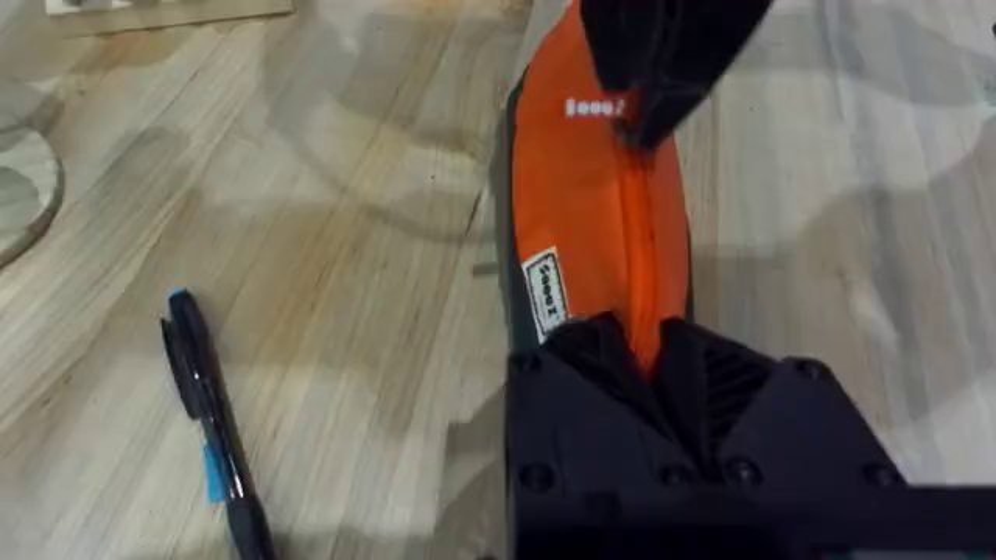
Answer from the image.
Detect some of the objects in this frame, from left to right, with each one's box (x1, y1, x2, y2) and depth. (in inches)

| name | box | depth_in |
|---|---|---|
| wooden board | [0, 0, 996, 560] | 11.6 |
| black pen | [160, 289, 275, 560] | 9.0 |

